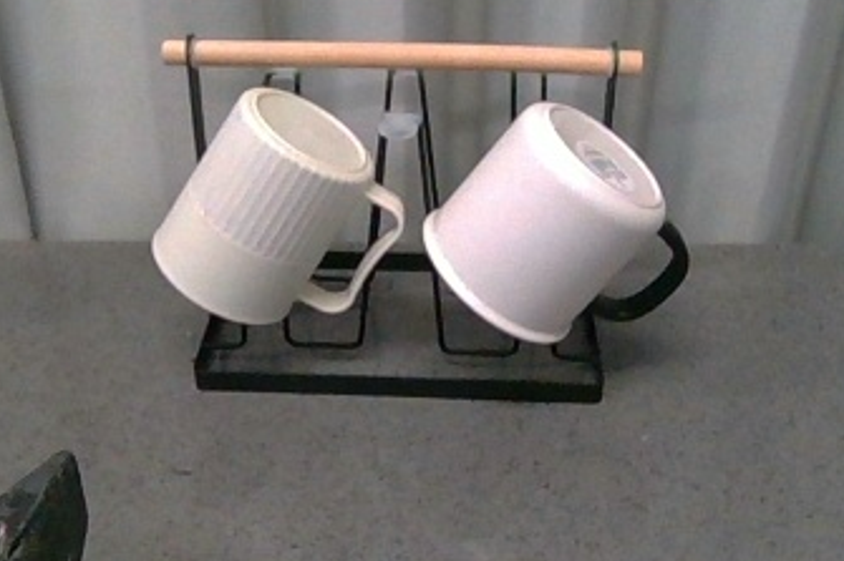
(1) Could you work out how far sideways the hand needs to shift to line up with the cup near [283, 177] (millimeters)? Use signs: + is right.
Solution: -62
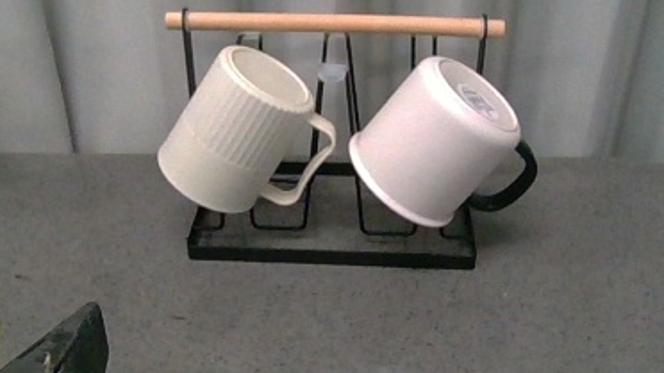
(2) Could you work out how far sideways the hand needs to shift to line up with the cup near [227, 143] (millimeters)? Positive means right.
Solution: -76
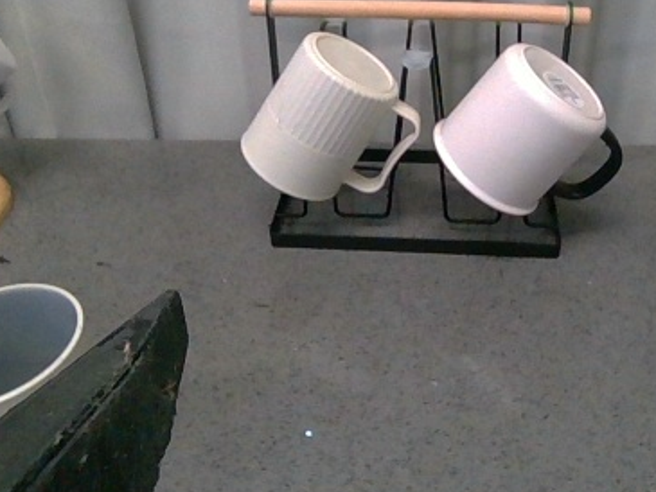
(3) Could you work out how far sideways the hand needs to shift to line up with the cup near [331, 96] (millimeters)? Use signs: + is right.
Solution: -59
